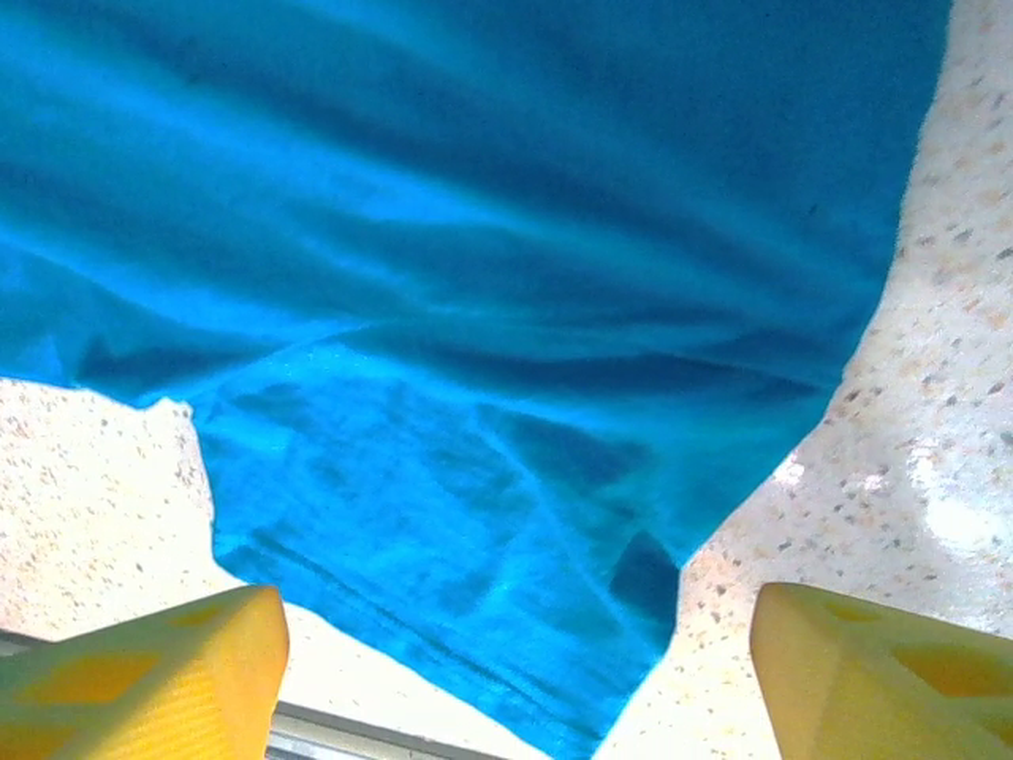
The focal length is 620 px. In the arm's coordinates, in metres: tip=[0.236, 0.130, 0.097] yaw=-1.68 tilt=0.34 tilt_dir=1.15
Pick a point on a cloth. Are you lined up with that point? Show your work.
Cloth: at (500, 284)
Where the gripper would land: (610, 421)
Error right in the picture ≈ -0.030 m
Error up in the picture ≈ 0.034 m
Picture right, in the arm's axes = (cos(yaw), sin(yaw)) = (cos(-1.68), sin(-1.68)) = (-0.109, -0.994)
Picture up, in the arm's axes = (-sin(yaw), cos(yaw)) = (0.994, -0.109)
Move = error right · picture right + error up · picture up = -0.030 · (-0.109, -0.994) + 0.034 · (0.994, -0.109) = (0.037, 0.026) m
Goal = tip + move = (0.236, 0.130) + (0.037, 0.026) = (0.273, 0.156) m
Distance to move = √(0.037² + 0.026²) = 0.045 m
Lined up (within 0.02 m)? 0.045 ≥ 0.02, so no
